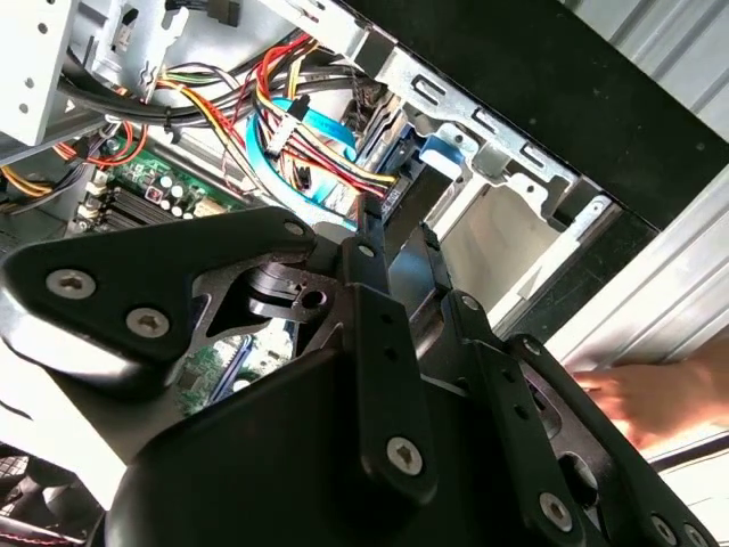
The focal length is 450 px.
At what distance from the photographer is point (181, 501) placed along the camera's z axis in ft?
0.173

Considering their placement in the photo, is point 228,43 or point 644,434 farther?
point 644,434

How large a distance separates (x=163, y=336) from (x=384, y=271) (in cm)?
6.1

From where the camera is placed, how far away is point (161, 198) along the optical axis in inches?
12.73

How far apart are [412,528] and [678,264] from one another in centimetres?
40.1

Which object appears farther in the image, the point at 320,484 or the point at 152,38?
the point at 152,38

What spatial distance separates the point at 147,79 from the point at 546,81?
214 mm

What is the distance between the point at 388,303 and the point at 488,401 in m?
0.029

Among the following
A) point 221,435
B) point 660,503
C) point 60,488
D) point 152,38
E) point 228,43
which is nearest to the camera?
point 221,435

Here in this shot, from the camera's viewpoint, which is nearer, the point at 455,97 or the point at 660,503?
the point at 660,503

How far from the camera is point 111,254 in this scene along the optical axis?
0.076 metres

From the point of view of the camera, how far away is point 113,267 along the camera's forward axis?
0.243ft

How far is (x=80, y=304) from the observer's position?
0.214 feet

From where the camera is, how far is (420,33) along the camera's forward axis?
137mm

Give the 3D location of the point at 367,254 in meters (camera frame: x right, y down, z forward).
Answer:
(0.001, -0.004, 0.120)

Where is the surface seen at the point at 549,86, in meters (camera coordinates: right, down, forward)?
(0.060, -0.059, 0.144)

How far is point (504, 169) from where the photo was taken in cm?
17.8

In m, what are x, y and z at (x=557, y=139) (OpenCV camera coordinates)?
(0.066, -0.044, 0.152)

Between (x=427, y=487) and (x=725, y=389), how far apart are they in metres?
0.459

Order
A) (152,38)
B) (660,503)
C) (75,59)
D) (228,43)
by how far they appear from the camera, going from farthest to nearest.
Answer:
(228,43)
(152,38)
(75,59)
(660,503)

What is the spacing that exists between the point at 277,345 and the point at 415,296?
279mm

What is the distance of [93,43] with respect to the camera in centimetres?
28.4

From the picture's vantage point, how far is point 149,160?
31.5 cm
